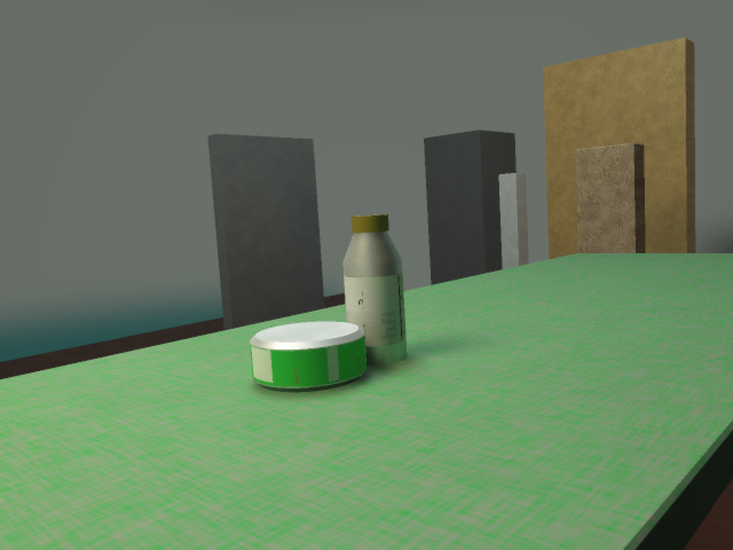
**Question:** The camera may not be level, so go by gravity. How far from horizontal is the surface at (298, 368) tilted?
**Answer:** 90 deg

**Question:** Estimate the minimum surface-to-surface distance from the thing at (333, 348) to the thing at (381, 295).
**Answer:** 0.4cm

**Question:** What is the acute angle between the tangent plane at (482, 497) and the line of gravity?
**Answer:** 90 deg

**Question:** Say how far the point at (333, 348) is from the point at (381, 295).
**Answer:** 7.6cm

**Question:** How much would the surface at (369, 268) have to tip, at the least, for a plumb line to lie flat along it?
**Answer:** 0 deg

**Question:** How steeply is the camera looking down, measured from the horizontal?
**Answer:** 6 deg

